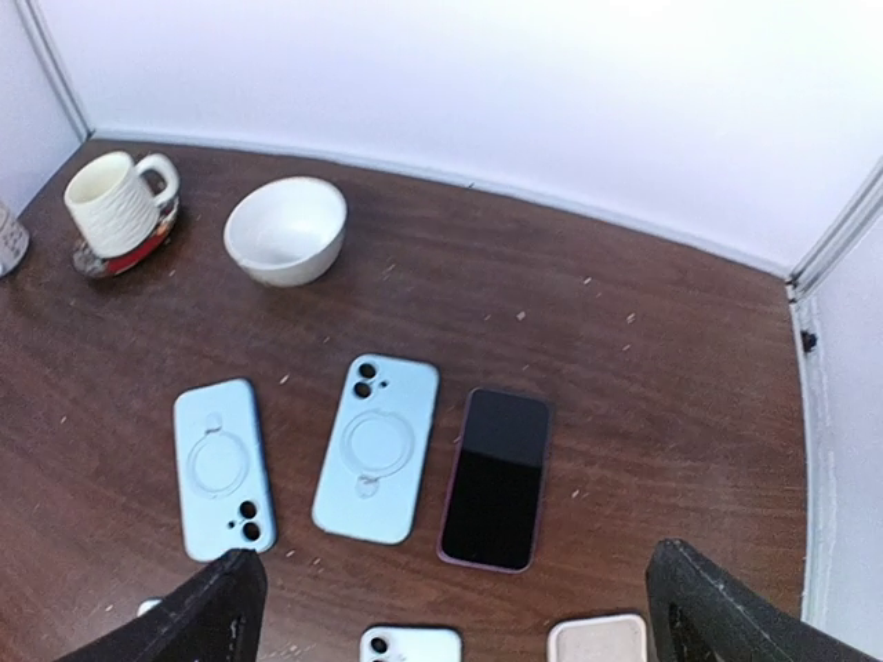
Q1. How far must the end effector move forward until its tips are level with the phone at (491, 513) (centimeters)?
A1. 19.0 cm

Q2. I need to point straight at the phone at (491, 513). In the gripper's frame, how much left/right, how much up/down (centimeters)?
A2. 3.1 cm to the right, 17.8 cm down

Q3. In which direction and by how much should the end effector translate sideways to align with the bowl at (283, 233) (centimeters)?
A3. 16.9 cm to the left

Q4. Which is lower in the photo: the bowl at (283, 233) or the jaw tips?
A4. the jaw tips

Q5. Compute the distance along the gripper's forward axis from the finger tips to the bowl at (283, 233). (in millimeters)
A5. 386 mm

